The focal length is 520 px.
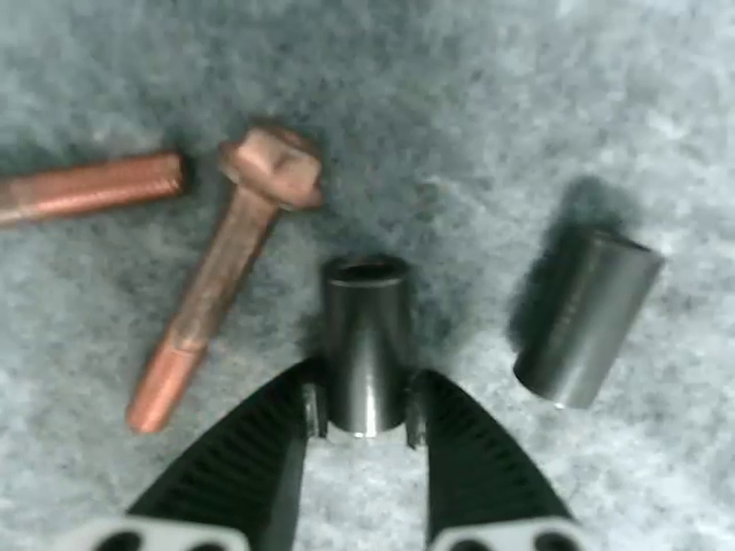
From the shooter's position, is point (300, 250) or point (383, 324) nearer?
point (383, 324)

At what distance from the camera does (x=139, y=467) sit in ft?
0.527

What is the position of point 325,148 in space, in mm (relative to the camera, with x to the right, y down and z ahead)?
(-14, -31, 127)

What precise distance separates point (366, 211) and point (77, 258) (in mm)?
77

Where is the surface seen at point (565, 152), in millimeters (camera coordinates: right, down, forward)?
(45, -30, 127)

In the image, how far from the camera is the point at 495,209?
0.434 feet

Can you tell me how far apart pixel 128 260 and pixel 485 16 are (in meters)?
0.106

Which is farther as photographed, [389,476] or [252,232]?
[389,476]

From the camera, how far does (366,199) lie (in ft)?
0.431

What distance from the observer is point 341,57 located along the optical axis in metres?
0.120

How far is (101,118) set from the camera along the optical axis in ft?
0.408

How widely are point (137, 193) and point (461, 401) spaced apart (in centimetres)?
8.7

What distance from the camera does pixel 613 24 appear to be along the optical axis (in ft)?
0.384

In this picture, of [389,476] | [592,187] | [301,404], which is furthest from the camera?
[389,476]

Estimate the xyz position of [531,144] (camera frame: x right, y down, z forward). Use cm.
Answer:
(3.6, -3.2, 12.6)

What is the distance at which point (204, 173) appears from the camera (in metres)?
0.128

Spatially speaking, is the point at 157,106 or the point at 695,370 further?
the point at 695,370

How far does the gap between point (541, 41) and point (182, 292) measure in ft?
0.355

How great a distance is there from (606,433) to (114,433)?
14.8 cm

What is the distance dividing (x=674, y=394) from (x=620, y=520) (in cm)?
4.8

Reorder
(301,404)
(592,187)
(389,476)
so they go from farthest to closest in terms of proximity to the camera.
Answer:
1. (389,476)
2. (592,187)
3. (301,404)

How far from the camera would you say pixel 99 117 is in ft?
0.407

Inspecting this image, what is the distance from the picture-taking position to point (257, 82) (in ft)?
0.398
